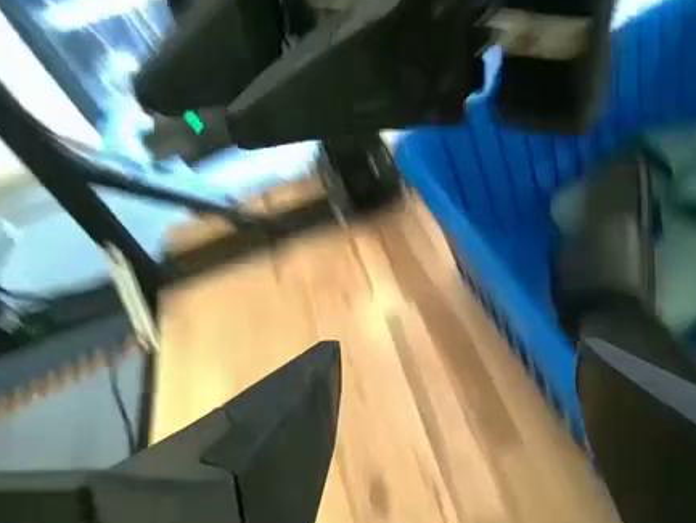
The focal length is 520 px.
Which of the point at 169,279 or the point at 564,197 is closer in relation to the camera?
the point at 564,197

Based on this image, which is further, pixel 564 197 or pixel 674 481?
pixel 564 197

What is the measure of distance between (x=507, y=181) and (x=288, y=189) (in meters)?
0.441

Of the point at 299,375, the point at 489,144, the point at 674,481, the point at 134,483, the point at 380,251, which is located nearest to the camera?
the point at 134,483

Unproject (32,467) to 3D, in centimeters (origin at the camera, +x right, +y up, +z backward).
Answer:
(-40.1, -26.5, -71.5)

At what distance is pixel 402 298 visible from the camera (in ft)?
2.272

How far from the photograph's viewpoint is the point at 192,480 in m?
0.056

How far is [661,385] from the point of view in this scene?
7.5cm

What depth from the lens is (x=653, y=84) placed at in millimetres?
609

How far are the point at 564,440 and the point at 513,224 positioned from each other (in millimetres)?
299

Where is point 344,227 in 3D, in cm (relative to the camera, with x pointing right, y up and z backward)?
(-0.2, 5.4, -84.3)

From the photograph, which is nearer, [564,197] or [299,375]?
[299,375]

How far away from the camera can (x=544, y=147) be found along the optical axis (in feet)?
2.059

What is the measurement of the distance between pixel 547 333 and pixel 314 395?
29.8cm

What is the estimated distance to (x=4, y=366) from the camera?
2.911 feet

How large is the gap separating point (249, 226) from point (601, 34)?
27.97 inches

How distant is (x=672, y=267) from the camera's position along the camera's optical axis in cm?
50.8

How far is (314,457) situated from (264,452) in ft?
0.074

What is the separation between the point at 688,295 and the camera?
0.475m

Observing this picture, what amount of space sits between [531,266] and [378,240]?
0.244 meters

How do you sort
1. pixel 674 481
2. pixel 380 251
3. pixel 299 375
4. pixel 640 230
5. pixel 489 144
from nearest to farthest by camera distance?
pixel 674 481 < pixel 299 375 < pixel 640 230 < pixel 489 144 < pixel 380 251

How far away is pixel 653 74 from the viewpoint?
1.974 ft

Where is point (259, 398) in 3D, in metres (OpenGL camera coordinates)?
(-0.013, -0.020, -0.080)
